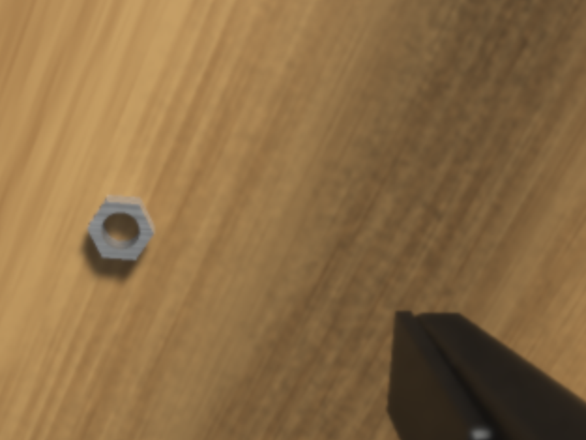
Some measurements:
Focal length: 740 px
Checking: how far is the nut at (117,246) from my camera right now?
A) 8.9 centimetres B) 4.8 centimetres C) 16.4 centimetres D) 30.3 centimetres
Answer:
C
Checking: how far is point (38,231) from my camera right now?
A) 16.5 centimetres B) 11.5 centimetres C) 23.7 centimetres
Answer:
A
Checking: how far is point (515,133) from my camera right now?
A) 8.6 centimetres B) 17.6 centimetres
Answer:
B
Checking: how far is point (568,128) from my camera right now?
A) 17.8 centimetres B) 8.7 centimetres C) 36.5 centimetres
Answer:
A
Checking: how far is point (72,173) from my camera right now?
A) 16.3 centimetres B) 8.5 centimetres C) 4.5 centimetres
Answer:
A
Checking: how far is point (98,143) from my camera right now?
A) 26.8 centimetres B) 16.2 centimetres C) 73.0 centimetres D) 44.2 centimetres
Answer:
B
